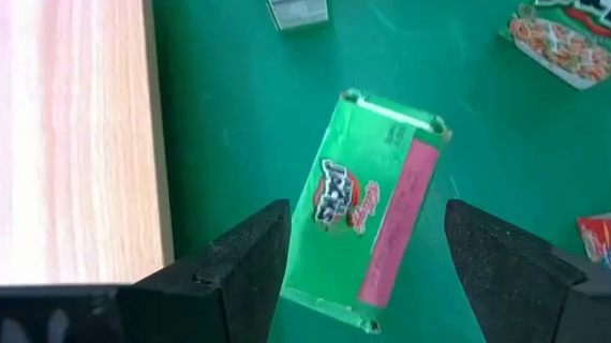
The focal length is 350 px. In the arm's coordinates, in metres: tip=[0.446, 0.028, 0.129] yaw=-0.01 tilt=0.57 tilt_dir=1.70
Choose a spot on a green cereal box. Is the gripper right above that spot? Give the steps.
Green cereal box: at (361, 198)
Where the gripper would land: (369, 215)
Offset right in the image ≈ -0.003 m
Offset up in the image ≈ 0.006 m
Image right, in the arm's axes = (cos(yaw), sin(yaw)) = (cos(-0.01), sin(-0.01)) = (1.000, -0.010)
Image up, in the arm's axes = (-sin(yaw), cos(yaw)) = (0.010, 1.000)
Move = offset right · image right + offset up · image up = -0.003 · (1.000, -0.010) + 0.006 · (0.010, 1.000) = (-0.003, 0.006) m
Goal = tip + move = (0.446, 0.028) + (-0.003, 0.006) = (0.443, 0.034) m
Distance to move = √((-0.003)² + 0.006²) = 0.007 m
Lined up (within 0.02 m)? 0.007 < 0.02, so yes
